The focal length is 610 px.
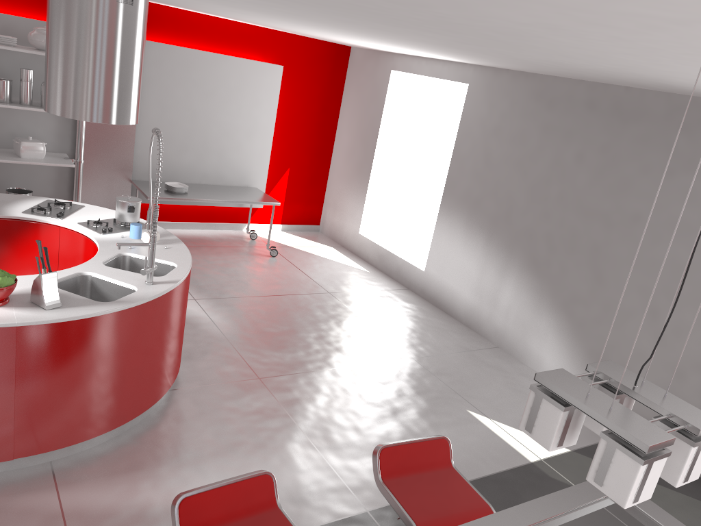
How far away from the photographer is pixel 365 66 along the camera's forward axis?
7870 mm

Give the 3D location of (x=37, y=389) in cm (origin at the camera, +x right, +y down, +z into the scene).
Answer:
(-160, 65, 311)

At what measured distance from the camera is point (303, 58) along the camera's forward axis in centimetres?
784

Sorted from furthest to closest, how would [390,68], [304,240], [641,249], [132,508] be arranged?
[304,240]
[390,68]
[641,249]
[132,508]

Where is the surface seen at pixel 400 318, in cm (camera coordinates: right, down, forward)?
(51, 58, 627)

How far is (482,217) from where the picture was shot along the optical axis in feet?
20.3

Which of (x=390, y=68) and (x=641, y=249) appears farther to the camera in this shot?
(x=390, y=68)

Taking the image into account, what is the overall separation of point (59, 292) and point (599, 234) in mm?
4110

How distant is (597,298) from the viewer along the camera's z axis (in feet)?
16.8

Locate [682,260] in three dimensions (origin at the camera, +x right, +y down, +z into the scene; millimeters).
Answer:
(2476, -18, 4523)

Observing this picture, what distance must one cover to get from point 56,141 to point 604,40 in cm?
579

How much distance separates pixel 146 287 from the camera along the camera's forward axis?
3.61 metres

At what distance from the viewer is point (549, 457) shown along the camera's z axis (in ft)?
14.1

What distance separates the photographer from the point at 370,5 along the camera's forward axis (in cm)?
267

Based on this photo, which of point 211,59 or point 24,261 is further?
point 211,59

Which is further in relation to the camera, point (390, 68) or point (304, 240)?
point (304, 240)

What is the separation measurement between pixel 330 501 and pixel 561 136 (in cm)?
372

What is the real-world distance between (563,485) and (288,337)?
2502 mm

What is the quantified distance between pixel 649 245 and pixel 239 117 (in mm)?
4793

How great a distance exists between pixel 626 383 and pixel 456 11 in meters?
1.50

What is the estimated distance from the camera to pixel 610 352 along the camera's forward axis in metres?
5.02

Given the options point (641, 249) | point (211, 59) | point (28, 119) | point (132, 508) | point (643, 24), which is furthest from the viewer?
point (211, 59)

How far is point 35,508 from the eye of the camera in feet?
9.86
